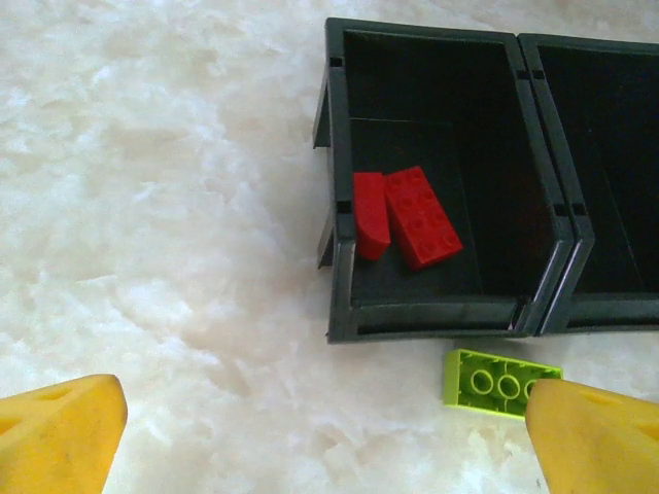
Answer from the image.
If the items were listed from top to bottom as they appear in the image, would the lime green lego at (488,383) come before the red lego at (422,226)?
no
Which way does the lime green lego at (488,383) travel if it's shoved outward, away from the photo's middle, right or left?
right
